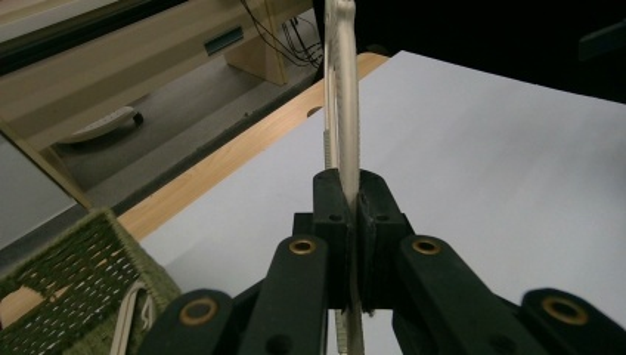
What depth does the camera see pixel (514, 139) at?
It's about 462mm away.
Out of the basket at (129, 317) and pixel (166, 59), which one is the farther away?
Pixel (166, 59) sits farther back.
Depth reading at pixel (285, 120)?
It's 613mm away.
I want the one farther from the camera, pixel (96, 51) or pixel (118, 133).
I'd go with pixel (118, 133).
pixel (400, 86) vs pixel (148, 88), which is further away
Pixel (148, 88) is the more distant one.
